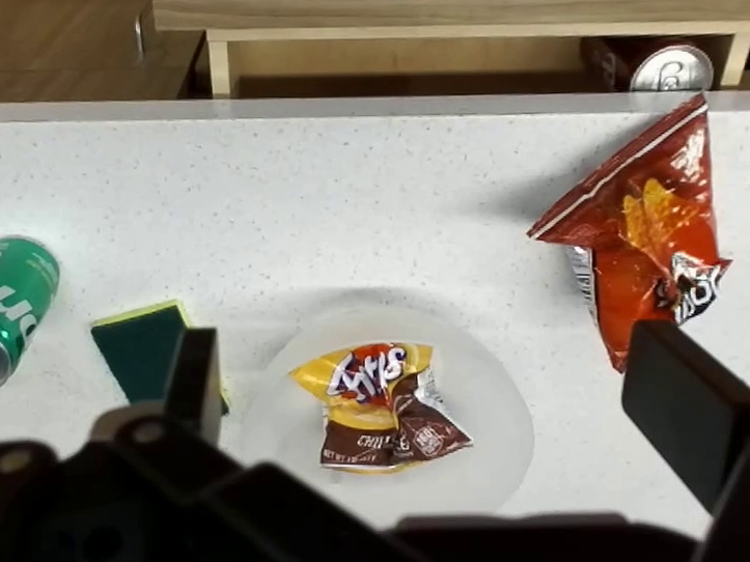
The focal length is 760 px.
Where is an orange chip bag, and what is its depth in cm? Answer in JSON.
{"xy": [631, 221], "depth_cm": 44.0}
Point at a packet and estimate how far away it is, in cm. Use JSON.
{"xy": [391, 430], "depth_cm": 56.4}
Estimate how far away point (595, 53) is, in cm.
56.6
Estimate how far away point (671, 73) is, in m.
0.508
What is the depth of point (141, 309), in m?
0.563
